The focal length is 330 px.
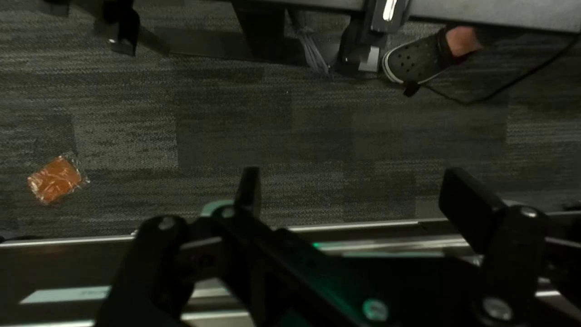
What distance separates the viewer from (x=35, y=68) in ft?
3.055

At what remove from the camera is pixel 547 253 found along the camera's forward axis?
10.6 centimetres

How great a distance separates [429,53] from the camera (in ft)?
2.977

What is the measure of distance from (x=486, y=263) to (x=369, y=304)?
3.5 cm

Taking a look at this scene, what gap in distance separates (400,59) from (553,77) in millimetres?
451

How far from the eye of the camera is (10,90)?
36.90 inches

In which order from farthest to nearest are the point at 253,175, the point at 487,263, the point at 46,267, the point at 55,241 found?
1. the point at 55,241
2. the point at 46,267
3. the point at 253,175
4. the point at 487,263

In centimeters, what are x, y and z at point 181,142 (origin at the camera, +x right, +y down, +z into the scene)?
(-32.0, -6.5, 96.2)

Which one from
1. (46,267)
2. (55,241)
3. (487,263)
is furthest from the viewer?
(55,241)

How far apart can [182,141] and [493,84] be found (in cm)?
90.8

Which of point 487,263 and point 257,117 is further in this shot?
point 257,117

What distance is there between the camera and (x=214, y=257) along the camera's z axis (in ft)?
0.371

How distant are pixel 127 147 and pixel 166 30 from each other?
0.349m

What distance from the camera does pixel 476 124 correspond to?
3.186 feet

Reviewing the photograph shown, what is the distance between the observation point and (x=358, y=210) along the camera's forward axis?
999 mm

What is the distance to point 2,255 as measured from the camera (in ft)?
2.504

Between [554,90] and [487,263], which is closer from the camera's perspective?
[487,263]

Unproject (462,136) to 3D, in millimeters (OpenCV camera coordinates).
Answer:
(498, -83, 975)

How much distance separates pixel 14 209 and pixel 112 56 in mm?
532

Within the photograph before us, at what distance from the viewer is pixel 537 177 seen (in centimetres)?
98.7

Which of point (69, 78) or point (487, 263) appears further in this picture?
point (69, 78)

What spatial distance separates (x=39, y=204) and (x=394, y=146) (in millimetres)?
1048

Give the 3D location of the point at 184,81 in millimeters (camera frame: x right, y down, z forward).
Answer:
(-304, -236, 943)
